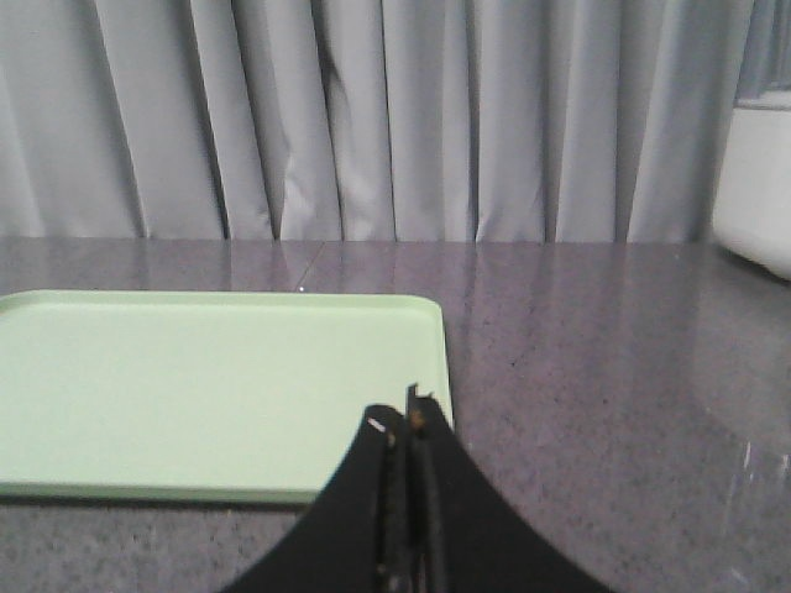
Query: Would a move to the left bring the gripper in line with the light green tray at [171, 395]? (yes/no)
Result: Yes
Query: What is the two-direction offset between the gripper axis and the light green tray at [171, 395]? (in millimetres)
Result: You'd move 140 mm left and 127 mm down.
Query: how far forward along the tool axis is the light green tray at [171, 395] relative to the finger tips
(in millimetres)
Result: Still 229 mm.
